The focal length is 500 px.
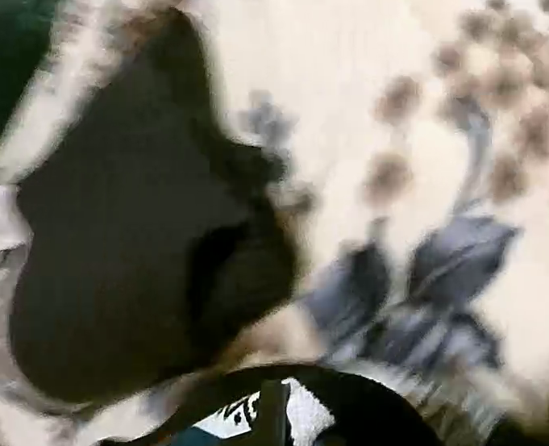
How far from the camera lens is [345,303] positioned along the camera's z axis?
0.228m

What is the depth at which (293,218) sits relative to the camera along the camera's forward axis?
0.264 m

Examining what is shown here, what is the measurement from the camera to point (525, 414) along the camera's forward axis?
6.13 inches

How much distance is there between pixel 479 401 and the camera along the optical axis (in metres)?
0.170

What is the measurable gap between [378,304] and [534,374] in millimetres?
78

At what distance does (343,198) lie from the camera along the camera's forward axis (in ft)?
0.793

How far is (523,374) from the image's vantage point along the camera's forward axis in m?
0.160

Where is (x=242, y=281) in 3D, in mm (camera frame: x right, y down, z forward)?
(-17, 31, 261)

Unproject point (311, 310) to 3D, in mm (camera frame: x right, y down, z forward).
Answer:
(18, 43, 241)

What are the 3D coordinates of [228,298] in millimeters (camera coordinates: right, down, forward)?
(-25, 40, 264)

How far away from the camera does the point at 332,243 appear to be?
0.791 ft

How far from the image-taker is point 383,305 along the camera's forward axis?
0.697ft

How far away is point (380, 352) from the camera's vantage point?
20.7 cm
